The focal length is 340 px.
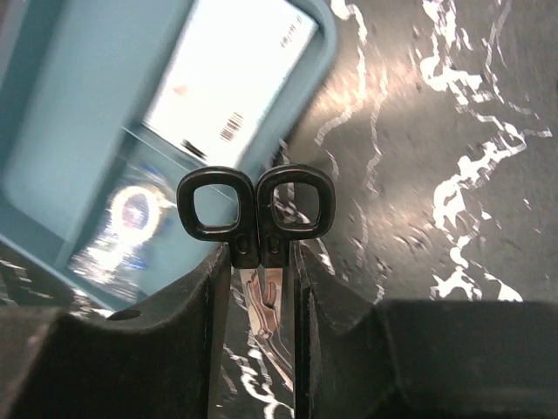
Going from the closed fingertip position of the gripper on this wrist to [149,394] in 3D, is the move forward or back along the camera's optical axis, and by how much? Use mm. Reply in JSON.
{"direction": "back", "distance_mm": 99}

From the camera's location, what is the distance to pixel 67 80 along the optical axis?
8.37 inches

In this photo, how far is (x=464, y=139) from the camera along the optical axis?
189 millimetres

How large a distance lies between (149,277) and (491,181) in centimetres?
22.4

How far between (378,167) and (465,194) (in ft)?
0.169

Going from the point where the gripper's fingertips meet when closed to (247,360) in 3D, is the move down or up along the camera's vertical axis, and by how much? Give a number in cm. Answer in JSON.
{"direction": "down", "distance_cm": 8.9}

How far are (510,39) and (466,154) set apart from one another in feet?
0.198

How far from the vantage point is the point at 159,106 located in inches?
8.00

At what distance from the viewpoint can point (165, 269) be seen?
0.235m

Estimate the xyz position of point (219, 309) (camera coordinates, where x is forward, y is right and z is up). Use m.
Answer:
(0.094, -0.017, -0.027)

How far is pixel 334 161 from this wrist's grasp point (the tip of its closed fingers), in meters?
0.081

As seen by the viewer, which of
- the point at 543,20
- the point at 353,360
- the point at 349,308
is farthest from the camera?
the point at 543,20

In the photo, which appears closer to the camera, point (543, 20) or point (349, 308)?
point (349, 308)

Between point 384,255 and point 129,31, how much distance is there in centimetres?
20.3

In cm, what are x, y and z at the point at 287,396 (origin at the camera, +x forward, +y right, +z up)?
(24.8, 0.6, -13.4)

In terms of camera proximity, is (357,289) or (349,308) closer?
(349,308)

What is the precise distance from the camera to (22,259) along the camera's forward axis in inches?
9.91

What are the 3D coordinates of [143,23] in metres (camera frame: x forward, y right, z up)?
(0.197, -0.079, 0.110)

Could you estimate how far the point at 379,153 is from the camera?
19.7cm

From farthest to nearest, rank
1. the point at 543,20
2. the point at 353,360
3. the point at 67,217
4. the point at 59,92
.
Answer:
the point at 67,217
the point at 59,92
the point at 543,20
the point at 353,360

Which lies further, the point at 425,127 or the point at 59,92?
the point at 59,92

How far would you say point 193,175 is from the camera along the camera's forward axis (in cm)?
13.0

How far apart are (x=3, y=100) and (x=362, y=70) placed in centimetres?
21.0

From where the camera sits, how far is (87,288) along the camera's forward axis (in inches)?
8.66

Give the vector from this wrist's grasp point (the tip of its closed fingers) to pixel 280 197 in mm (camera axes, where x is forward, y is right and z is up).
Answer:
(63, 8, 26)

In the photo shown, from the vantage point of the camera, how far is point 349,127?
0.196m

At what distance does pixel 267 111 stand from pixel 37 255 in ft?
0.572
